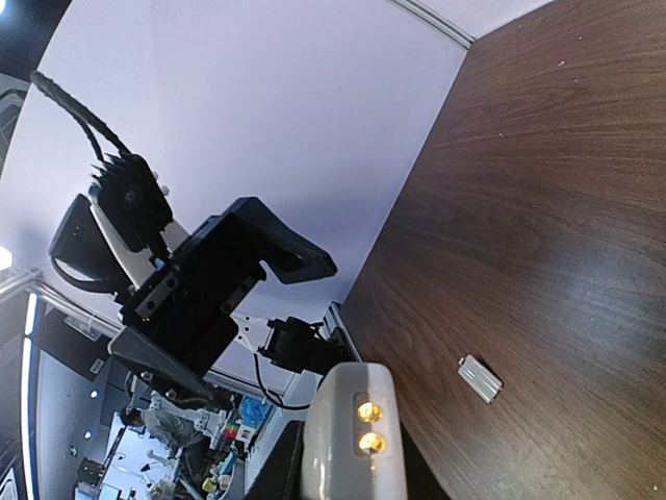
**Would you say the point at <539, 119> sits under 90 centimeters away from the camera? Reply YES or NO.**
YES

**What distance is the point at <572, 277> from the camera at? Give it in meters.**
0.261

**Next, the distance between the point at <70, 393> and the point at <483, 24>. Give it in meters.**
5.335

